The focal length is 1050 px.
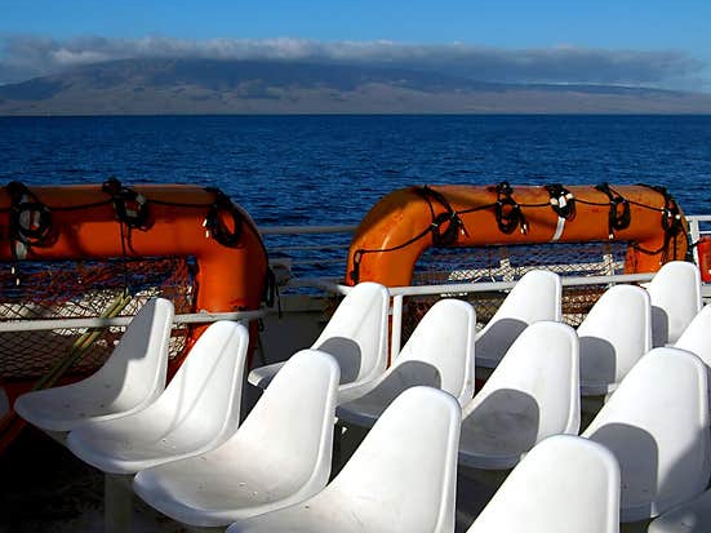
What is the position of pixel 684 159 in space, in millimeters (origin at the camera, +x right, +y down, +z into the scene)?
(14531, -4713, 47669)

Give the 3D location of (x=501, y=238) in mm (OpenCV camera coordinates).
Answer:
(680, -131, 4967)

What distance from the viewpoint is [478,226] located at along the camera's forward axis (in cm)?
489

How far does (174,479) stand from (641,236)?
357cm

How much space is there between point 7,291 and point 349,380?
180 cm

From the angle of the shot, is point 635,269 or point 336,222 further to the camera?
point 336,222

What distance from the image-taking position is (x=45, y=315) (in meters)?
4.59

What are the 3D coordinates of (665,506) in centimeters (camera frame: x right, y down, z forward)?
(70, 55, 241)

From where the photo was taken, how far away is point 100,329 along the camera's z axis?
4.00m

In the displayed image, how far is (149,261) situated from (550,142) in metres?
61.9

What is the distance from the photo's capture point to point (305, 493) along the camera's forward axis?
2463mm

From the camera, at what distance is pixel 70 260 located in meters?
3.96

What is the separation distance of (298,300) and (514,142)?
196ft

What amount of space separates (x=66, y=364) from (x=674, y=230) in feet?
10.7

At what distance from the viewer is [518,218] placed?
196 inches

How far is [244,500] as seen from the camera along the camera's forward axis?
2.44 m

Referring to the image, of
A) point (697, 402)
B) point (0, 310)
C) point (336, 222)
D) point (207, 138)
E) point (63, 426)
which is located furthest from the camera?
point (207, 138)

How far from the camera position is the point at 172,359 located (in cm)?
434

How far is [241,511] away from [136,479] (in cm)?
32

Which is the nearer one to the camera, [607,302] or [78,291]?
[607,302]

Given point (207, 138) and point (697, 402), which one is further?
point (207, 138)

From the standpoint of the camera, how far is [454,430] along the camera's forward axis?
2.16 m

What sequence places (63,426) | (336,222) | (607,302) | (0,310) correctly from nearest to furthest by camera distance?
(63,426) < (607,302) < (0,310) < (336,222)
